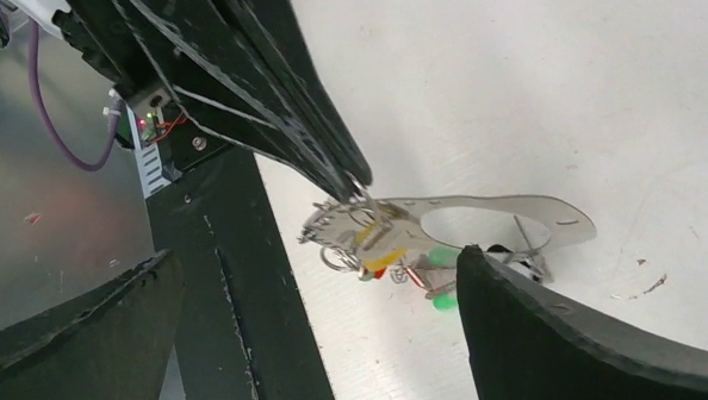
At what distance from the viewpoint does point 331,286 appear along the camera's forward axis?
41.1cm

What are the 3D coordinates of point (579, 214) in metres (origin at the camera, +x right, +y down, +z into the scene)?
(0.156, 0.010, 0.366)

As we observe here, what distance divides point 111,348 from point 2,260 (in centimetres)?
57.8

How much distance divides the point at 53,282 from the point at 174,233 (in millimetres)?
159

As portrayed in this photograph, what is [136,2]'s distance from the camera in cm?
14.4

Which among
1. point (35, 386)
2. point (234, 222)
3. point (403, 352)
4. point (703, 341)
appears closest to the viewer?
point (35, 386)

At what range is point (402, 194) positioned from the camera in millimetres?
414

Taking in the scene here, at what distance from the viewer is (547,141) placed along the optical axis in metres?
0.387

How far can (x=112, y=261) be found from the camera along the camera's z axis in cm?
49.6

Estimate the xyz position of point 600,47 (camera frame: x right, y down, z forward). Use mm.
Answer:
(184, -115, 395)

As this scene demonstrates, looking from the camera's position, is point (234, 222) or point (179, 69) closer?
point (179, 69)

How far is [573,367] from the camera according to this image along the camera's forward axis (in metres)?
0.082

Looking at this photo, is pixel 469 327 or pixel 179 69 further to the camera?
pixel 179 69

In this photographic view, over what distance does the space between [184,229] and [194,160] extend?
6.8 centimetres

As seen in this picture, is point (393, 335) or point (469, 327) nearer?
point (469, 327)

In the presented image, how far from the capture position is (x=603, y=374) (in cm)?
7.3

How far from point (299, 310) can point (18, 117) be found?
0.469 meters

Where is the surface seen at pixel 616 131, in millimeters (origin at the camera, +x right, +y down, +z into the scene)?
(185, -49, 374)

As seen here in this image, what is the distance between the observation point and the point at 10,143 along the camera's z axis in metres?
0.607

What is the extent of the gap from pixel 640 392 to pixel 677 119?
0.359m

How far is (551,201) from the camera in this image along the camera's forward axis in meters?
0.374

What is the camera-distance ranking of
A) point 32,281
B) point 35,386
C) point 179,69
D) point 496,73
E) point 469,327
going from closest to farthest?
point 35,386, point 469,327, point 179,69, point 496,73, point 32,281

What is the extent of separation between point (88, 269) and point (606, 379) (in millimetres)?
530
